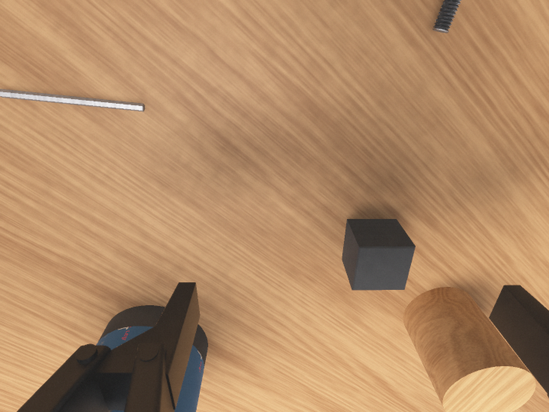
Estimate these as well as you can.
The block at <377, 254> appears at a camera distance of 0.140 m.
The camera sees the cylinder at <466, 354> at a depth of 0.147 m.
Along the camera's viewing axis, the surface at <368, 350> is 0.206 m out.
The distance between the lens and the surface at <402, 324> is 0.196 m.
